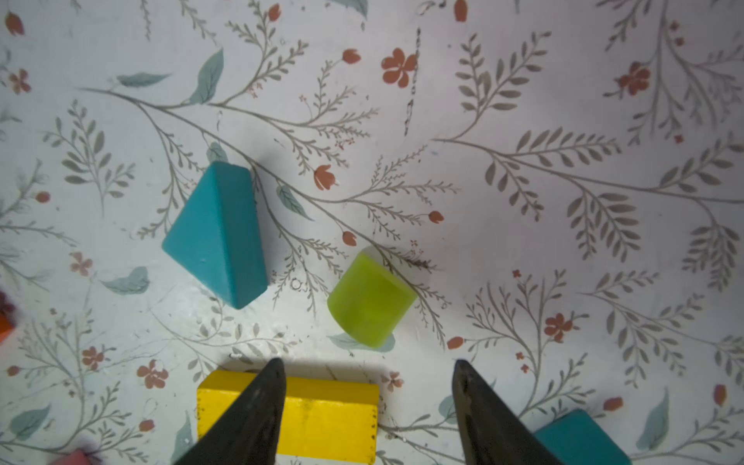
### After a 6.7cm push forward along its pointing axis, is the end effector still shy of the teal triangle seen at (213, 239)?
no

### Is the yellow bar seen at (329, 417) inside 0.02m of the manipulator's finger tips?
no

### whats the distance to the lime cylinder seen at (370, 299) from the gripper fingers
About 3.0cm straight-line.

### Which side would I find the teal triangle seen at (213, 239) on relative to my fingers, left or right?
The answer is left.

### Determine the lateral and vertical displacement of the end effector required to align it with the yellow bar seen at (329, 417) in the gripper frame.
You'd move 2.0cm to the left and 4.4cm down.

